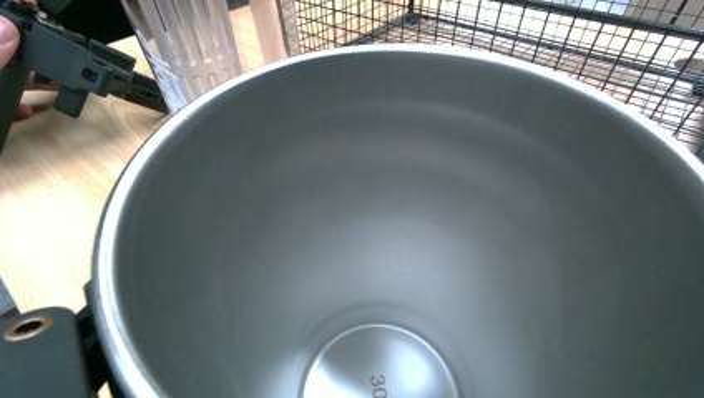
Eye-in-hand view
Prompt: Am I right that the surface at (464, 27) is closer to the camera than the surface at (102, 125), or not?
A: Yes
B: No
Response: B

Prompt: Give me the depth of the surface at (498, 33).
A: 7 cm
B: 22 cm
C: 12 cm
D: 41 cm
Response: D

Prompt: Please tell me the depth of the surface at (107, 100) as seen from the camera.
A: 16 cm
B: 74 cm
C: 34 cm
D: 7 cm
Response: C

Prompt: Could you estimate how far the surface at (80, 186) is from the camera?
A: 26 cm
B: 17 cm
Response: A

Prompt: What is the depth value of the surface at (136, 75)?
A: 5 cm
B: 8 cm
C: 15 cm
D: 28 cm
Response: D

Prompt: Guess how far the surface at (73, 203) is from the lens.
A: 5 cm
B: 9 cm
C: 25 cm
D: 15 cm
Response: C

